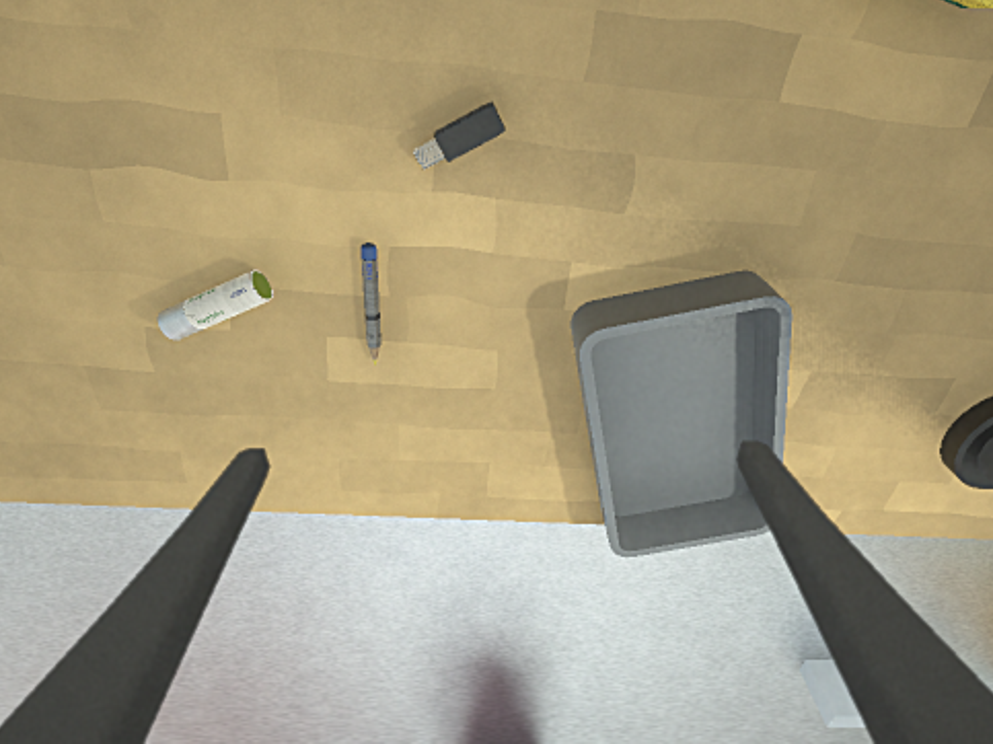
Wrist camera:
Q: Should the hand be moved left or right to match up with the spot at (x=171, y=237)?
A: Left, as far as I can tell.
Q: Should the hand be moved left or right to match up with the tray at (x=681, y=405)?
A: Right, as far as I can tell.
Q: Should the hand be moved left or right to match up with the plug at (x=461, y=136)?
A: Left, as far as I can tell.
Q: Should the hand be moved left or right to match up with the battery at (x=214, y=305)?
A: Left, as far as I can tell.
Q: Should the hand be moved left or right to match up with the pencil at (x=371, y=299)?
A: Left, as far as I can tell.
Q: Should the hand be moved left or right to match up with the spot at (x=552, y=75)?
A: Right, as far as I can tell.
